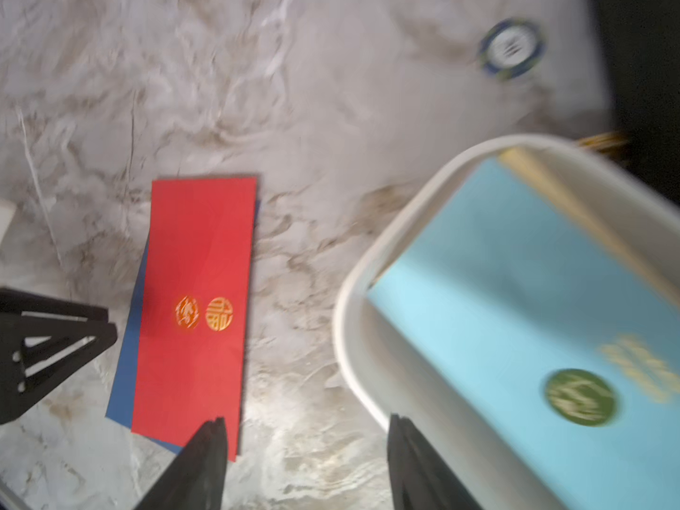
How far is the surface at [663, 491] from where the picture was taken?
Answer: Roughly 6.6 in.
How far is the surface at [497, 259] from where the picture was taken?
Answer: Roughly 6.9 in.
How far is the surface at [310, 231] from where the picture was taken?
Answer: Roughly 10.2 in.
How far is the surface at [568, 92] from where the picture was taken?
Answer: Roughly 9.1 in.
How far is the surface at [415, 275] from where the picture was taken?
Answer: Roughly 7.9 in.
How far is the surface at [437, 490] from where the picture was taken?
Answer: Roughly 2.7 in.
